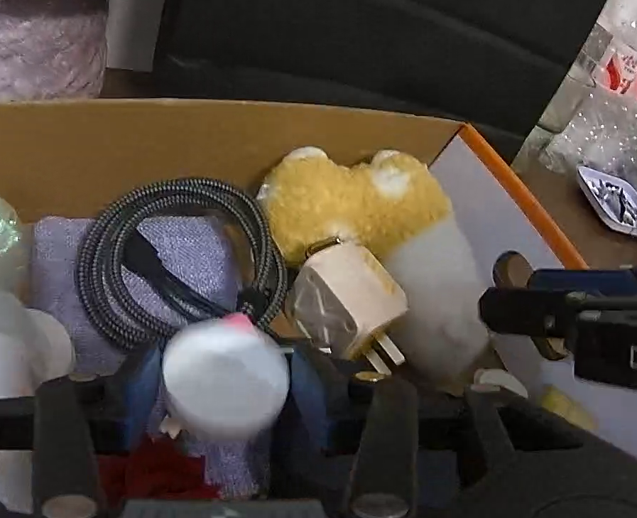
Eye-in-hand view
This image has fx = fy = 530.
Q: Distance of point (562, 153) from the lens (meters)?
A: 0.469 meters
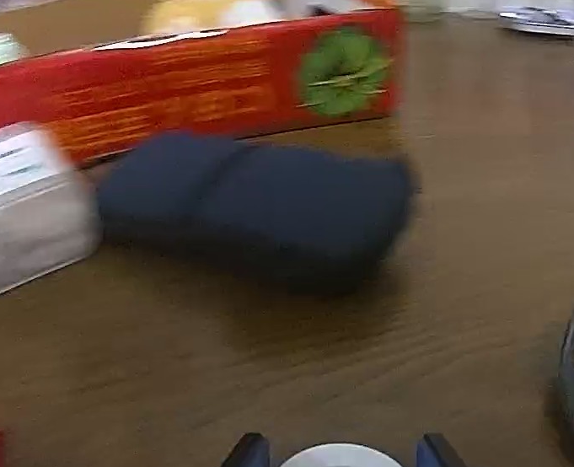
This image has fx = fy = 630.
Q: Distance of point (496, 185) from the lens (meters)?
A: 0.301 meters
